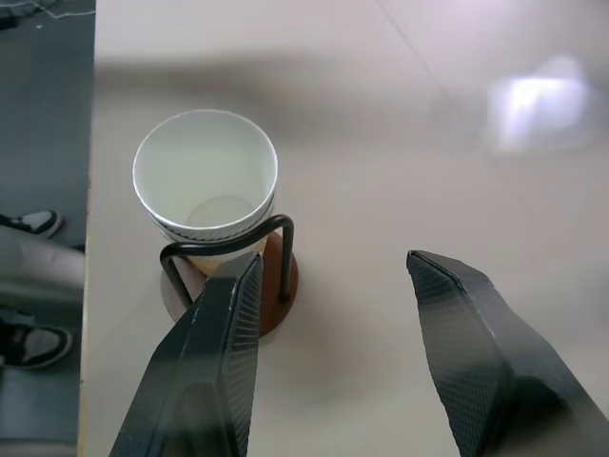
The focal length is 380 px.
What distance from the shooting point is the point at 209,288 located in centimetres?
7.8

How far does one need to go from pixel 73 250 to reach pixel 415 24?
1.791ft

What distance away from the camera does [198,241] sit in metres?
0.18

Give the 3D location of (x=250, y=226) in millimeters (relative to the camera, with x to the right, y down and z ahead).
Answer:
(-25, -2, 187)

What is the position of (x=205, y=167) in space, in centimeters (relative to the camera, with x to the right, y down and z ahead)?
(-5.7, -3.8, 22.6)

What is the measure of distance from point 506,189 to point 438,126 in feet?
0.32

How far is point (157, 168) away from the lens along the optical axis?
0.667 feet

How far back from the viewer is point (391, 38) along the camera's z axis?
478 millimetres

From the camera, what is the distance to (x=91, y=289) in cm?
27.8

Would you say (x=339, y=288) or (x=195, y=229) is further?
(x=339, y=288)

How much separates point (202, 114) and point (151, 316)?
0.15 metres

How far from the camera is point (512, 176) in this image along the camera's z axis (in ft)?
1.20

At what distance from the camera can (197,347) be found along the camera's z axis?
0.06m

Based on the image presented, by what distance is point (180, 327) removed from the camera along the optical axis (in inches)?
2.73

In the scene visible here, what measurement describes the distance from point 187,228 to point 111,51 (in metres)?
0.37

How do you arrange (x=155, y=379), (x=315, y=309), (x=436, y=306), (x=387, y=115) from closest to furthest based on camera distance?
(x=155, y=379) < (x=436, y=306) < (x=315, y=309) < (x=387, y=115)

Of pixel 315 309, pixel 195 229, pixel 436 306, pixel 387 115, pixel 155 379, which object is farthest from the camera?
pixel 387 115

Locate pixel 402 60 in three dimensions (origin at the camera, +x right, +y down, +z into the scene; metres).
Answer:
(0.125, -0.206, 0.454)

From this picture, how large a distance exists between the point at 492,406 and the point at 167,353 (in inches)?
2.21

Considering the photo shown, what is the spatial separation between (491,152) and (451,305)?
14.10 inches

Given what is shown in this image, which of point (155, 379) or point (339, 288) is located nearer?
point (155, 379)

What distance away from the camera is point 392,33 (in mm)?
484

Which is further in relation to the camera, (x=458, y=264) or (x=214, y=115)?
(x=214, y=115)
